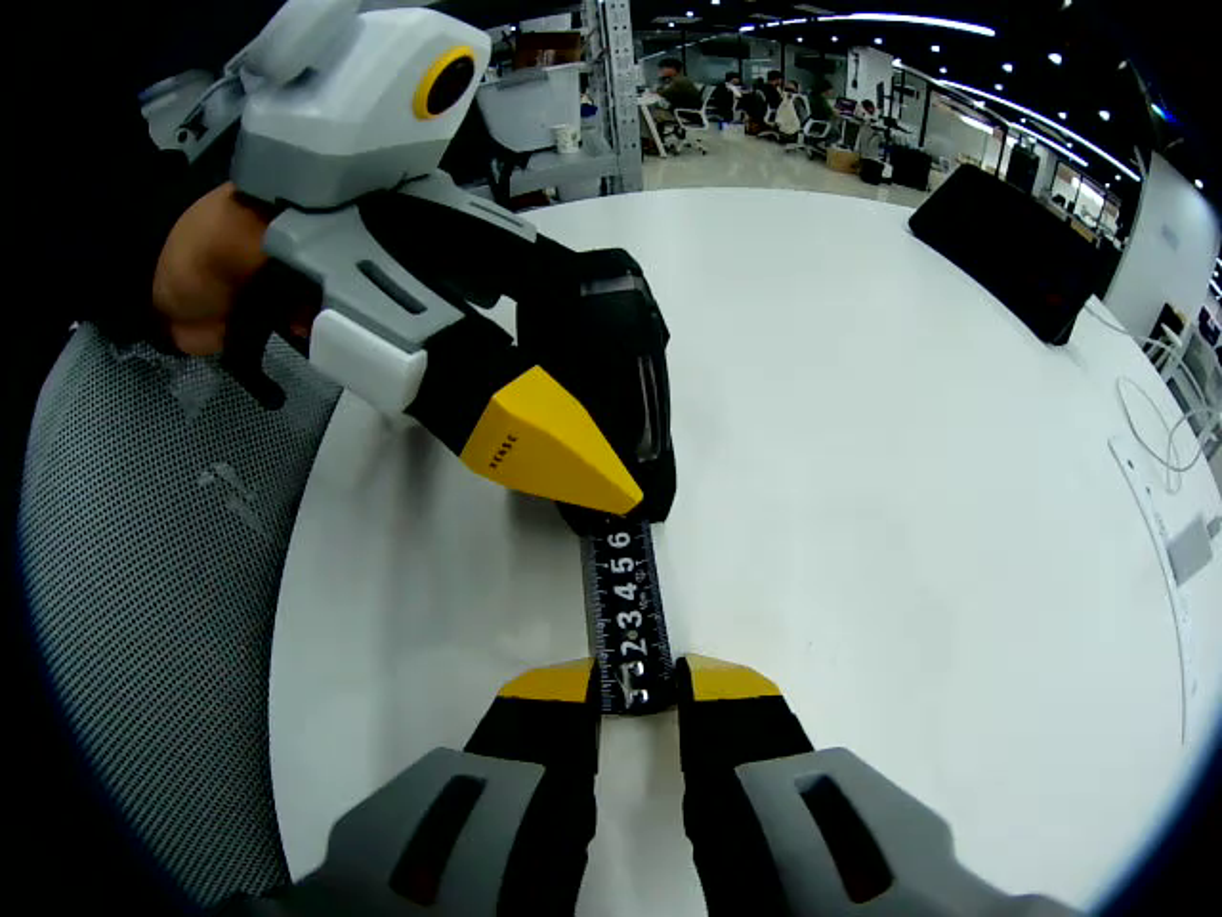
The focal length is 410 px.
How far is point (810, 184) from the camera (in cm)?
248.2
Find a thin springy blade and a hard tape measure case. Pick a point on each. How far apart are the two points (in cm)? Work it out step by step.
Thin springy blade: at (617, 602), depth ≈ 12.6 cm
Hard tape measure case: at (621, 383), depth ≈ 11.2 cm
Difference across the image ≈ 6.7 cm
Depth difference = 12.6 − 11.2 = 1.4 cm
Straight-line distance = √(difference across the image² + depth difference²) = √(6.7² + 1.4²) = 6.8 cm
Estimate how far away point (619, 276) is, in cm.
11.2
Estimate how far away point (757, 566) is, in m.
0.141
